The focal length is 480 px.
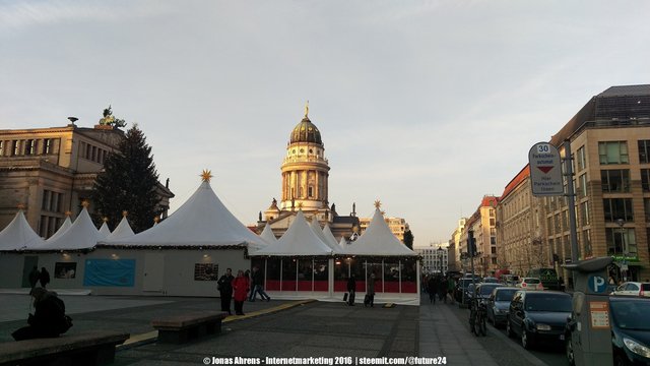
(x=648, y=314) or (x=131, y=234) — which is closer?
(x=648, y=314)

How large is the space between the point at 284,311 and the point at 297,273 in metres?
9.71

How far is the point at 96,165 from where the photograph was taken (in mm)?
70375

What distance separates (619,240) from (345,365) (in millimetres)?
46876

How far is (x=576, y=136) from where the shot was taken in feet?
171

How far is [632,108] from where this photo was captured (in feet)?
162

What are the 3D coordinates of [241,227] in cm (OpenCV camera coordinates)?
(-542, 286, 3077)

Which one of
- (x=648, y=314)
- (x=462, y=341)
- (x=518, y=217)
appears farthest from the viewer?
(x=518, y=217)

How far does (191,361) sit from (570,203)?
25.9ft

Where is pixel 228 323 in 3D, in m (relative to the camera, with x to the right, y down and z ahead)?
(-2.90, 4.21, 14.23)

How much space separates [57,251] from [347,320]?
71.3ft

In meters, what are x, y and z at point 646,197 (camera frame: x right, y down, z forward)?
(31.55, 1.45, 46.66)

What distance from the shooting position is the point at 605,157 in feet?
158

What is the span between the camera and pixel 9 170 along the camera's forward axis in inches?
2341

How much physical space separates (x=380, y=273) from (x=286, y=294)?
226 inches

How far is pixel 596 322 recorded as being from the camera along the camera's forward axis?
742cm

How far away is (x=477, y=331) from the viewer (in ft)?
46.6

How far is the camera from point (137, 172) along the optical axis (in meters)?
51.1

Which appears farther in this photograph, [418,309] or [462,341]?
[418,309]

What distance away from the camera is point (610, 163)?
157 ft

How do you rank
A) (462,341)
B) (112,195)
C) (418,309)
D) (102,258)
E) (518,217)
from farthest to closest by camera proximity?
(518,217) → (112,195) → (102,258) → (418,309) → (462,341)

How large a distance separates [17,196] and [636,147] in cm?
7045

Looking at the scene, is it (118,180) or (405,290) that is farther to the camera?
(118,180)
